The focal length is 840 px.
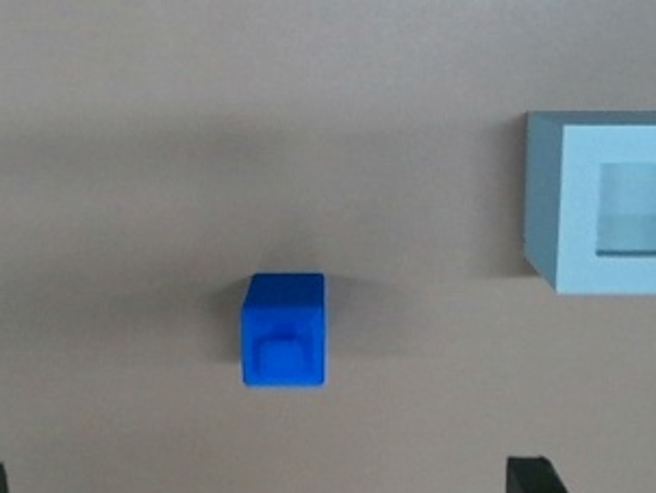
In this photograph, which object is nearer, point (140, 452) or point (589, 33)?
point (589, 33)

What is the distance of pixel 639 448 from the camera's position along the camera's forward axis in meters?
0.559

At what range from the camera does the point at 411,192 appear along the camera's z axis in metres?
0.517

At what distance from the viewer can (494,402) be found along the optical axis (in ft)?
1.811

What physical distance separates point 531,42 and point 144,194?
25.3cm

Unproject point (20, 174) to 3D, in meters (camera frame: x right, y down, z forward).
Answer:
(-0.191, -0.045, 0.515)

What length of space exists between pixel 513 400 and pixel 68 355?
288 millimetres

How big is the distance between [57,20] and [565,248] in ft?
1.057

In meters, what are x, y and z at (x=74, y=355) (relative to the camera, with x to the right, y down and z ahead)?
(-0.163, 0.069, 0.545)

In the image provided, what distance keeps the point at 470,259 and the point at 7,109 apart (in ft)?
0.986

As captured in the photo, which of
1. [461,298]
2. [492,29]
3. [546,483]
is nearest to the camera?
[546,483]

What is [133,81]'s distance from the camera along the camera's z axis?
19.69 inches

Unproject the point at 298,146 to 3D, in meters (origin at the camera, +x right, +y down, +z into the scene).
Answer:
(-0.018, -0.062, 0.510)

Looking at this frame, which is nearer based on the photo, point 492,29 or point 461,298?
point 492,29

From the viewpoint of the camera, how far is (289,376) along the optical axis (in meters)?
0.472

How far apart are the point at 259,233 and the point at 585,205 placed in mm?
197

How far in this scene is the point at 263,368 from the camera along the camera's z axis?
46.7 centimetres

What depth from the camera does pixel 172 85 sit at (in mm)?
501

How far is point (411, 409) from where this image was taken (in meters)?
0.553

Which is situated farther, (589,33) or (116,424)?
(116,424)

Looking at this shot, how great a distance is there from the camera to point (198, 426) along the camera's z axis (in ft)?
1.827

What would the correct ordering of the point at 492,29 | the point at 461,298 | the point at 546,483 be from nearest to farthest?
the point at 546,483 < the point at 492,29 < the point at 461,298

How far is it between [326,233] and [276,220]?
1.26 inches
